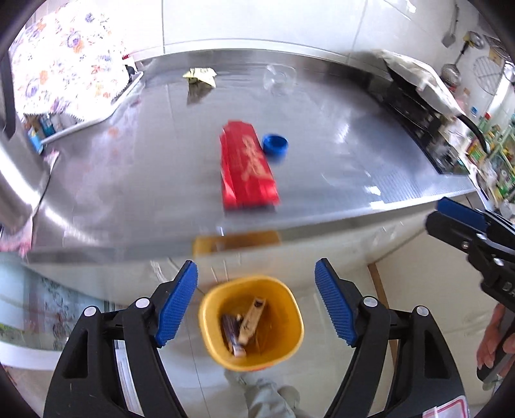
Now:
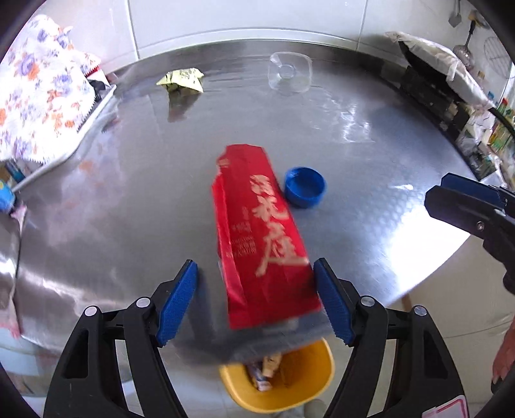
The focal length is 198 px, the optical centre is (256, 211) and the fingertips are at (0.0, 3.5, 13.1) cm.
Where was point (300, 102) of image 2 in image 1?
[286, 101]
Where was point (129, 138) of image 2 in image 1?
[151, 115]
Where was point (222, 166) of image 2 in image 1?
[225, 131]
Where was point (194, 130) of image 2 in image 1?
[205, 114]
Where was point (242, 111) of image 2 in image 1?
[242, 103]
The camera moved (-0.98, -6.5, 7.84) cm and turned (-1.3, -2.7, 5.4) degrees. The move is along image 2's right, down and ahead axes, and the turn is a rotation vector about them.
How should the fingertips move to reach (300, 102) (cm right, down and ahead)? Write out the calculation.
Match in image 1: (286, 101)
Lens distortion: too large to triangulate
Depth: about 23.8 cm
Right of the camera: about 6.1 cm
Down from the camera: about -15.0 cm
From the fingertips = (right, down, depth) - fingertips = (6.1, -15.0, 23.8) - (0.0, 3.5, 13.1) = (6.1, -18.5, 10.7) cm
Between the fingers? no
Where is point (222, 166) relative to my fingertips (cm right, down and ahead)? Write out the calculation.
Match in image 1: (225, 131)
Lens distortion: too large to triangulate
Depth: about 14.8 cm
Right of the camera = (x - centre x) * depth / focal length = (222 - 256) * 14.8 / 198 = -2.5 cm
Down from the camera = (y - centre y) * depth / focal length = (166 - 211) * 14.8 / 198 = -3.4 cm
From the fingertips = (right, down, depth) - fingertips = (-2.5, -3.4, 14.8) - (0.0, 3.5, 13.1) = (-2.5, -6.9, 1.7) cm
Between the fingers? no
